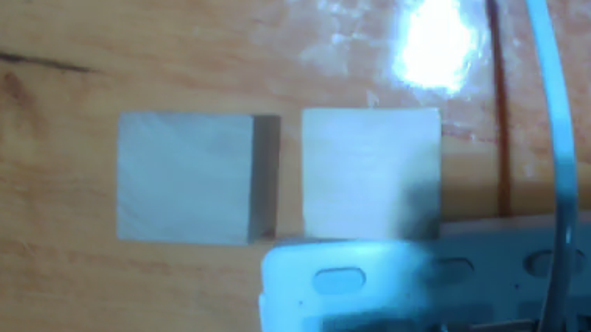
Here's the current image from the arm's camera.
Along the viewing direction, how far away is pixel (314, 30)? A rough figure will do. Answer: The distance between the lens and pixel (314, 30) is 0.30 m.
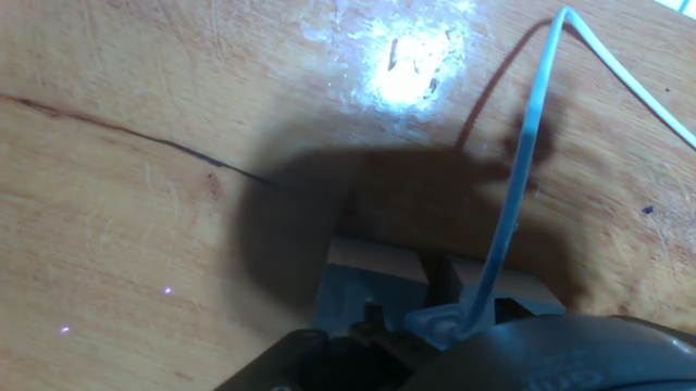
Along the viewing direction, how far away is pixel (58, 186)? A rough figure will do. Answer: The distance between the lens and pixel (58, 186) is 0.27 m.
